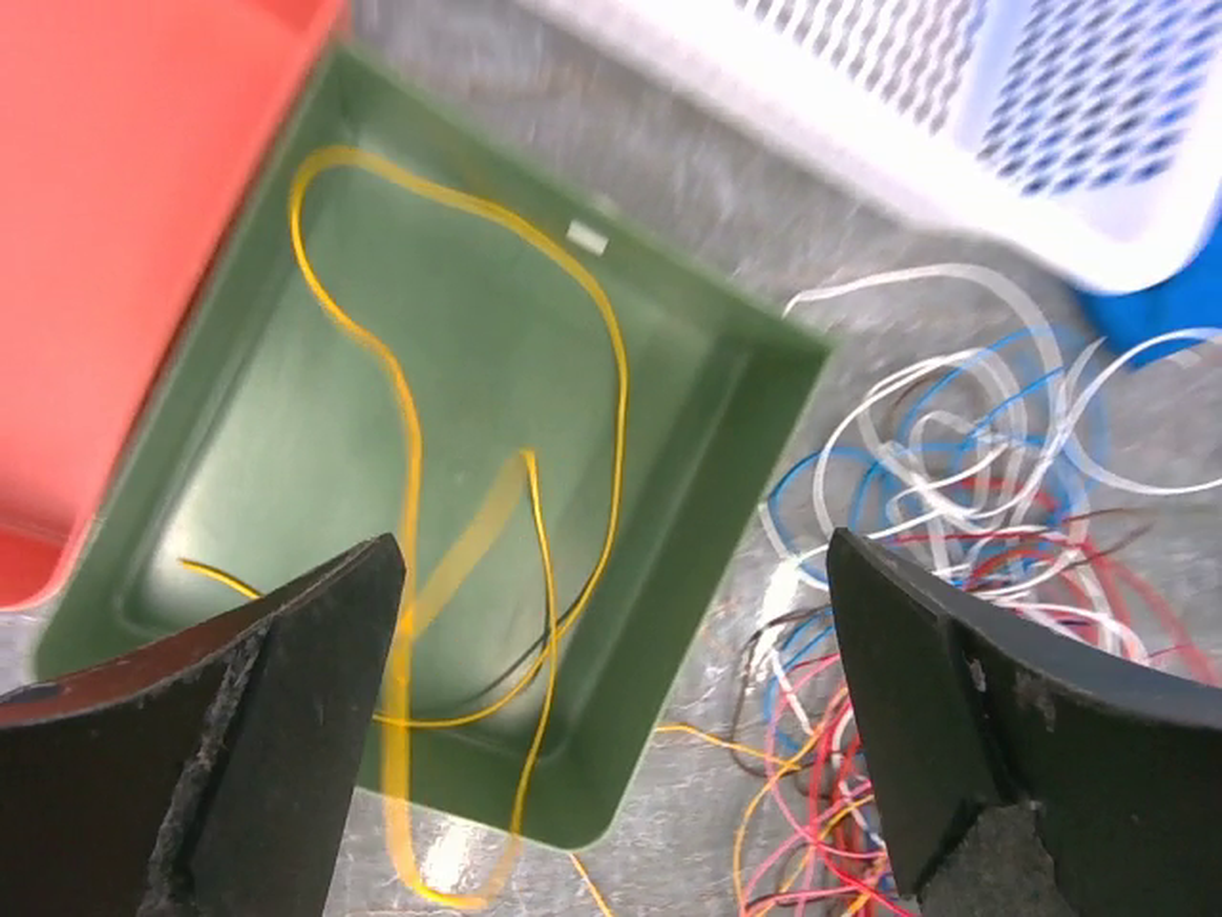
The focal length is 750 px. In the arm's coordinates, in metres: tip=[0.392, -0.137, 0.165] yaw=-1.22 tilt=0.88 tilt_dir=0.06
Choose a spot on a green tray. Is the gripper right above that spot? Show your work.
Green tray: pixel (264, 459)
Going straight down, the gripper lands at: (491, 493)
Gap right in the image ≈ -0.081 m
Gap up in the image ≈ 0.015 m
Image right, in the arm's axes = (cos(yaw), sin(yaw)) = (cos(-1.22), sin(-1.22)) = (0.344, -0.939)
Image up, in the arm's axes = (-sin(yaw), cos(yaw)) = (0.939, 0.344)
Move = gap right × image right + gap up × image up = -0.081 × (0.344, -0.939) + 0.015 × (0.939, 0.344) = (-0.014, 0.081) m
New position = tip + move = (0.392, -0.137) + (-0.014, 0.081) = (0.378, -0.056) m
Length of the move = √((-0.014)² + 0.081²) = 0.082 m
Lined up (within 0.02 m)? 0.082 ≥ 0.02, so no
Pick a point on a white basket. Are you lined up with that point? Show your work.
White basket: pixel (1051, 128)
Going straight down, the gripper lands at: (491, 493)
Gap right in the image ≈ 0.216 m
Gap up in the image ≈ 0.143 m
Image right, in the arm's axes = (cos(yaw), sin(yaw)) = (cos(-1.22), sin(-1.22)) = (0.344, -0.939)
Image up, in the arm's axes = (-sin(yaw), cos(yaw)) = (0.939, 0.344)
Move = gap right × image right + gap up × image up = 0.216 × (0.344, -0.939) + 0.143 × (0.939, 0.344) = (0.209, -0.154) m
New position = tip + move = (0.392, -0.137) + (0.209, -0.154) = (0.601, -0.291) m
Length of the move = √(0.209² + (-0.154)²) = 0.260 m
Lined up (within 0.02 m)? 0.260 ≥ 0.02, so no
